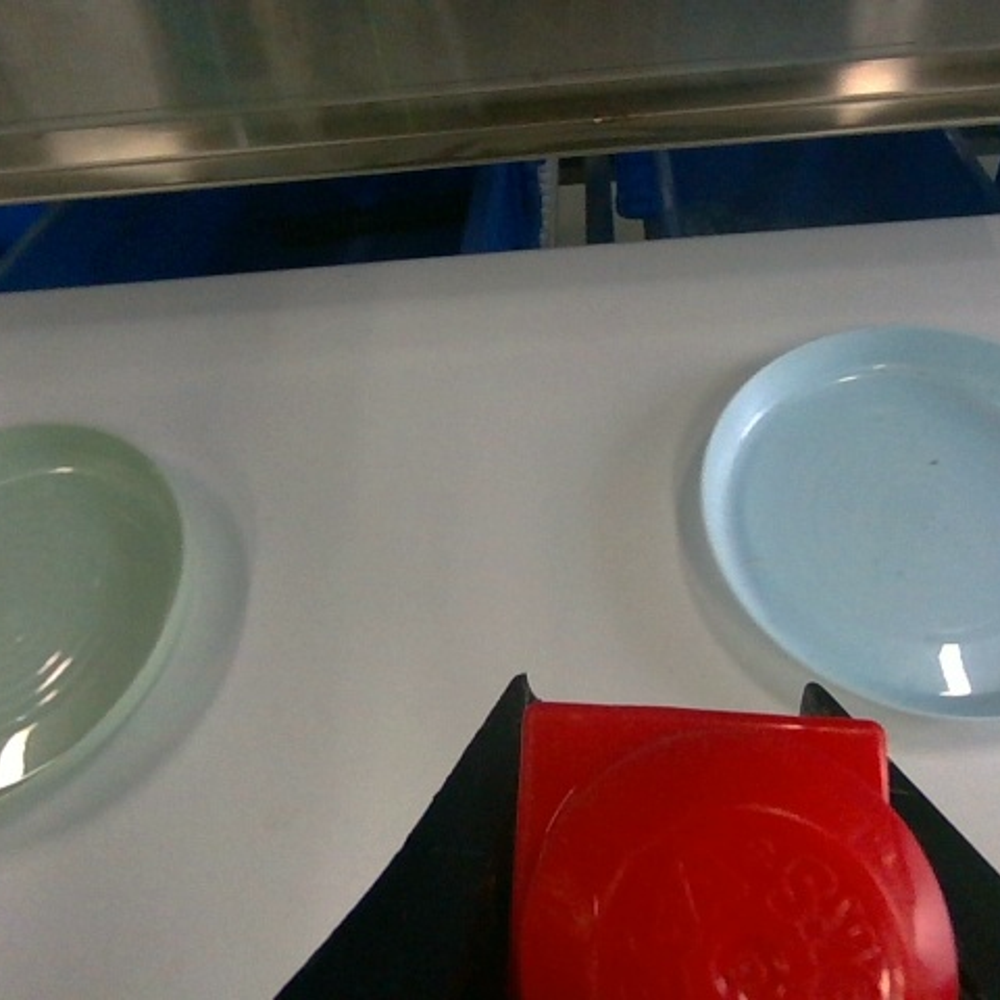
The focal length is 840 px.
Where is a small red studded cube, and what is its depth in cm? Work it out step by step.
Position in the image: (709, 863)
Edges: (515, 851), (921, 851)
Apparent span = 921 - 515 = 406 px
Physical span ≈ 3.0 cm
Distance = focal length · physical span / apparent span = 840 · 3.0 / 406 = 6.2 cm
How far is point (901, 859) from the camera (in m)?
0.063
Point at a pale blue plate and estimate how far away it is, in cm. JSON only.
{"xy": [942, 519], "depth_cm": 34.9}
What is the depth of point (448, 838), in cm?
6.7
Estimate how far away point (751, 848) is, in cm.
6.2
